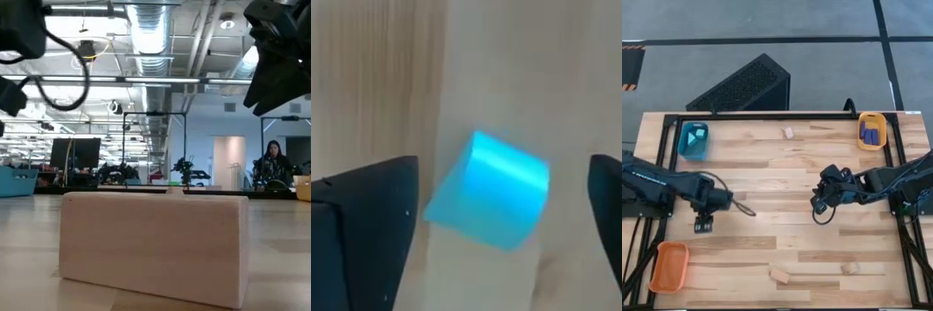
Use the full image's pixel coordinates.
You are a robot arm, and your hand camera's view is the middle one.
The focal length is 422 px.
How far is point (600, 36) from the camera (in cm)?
13.7
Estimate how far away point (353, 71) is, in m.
0.132
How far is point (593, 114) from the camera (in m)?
0.146
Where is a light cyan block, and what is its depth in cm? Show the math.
Location: (489, 193)
Endpoints: (449, 173), (540, 215)
Apparent size = sqrt((540 - 449)**2 + (215 - 173)**2) = 100 px
Physical size ~ 3.2 cm
Depth = focal length * physical size / apparent size = 422 * 3.2 / 100 = 13.5 cm
